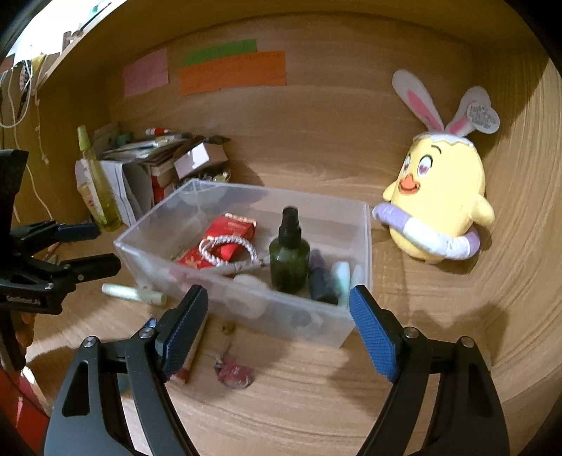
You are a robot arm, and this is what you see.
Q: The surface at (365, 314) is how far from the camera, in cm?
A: 9 centimetres
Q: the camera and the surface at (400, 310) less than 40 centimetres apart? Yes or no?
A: Yes
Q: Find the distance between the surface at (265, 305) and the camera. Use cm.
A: 16 centimetres
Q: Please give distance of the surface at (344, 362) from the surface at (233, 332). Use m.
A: 0.11 metres
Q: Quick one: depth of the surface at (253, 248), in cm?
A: 27 centimetres
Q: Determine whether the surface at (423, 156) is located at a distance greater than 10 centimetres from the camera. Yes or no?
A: Yes
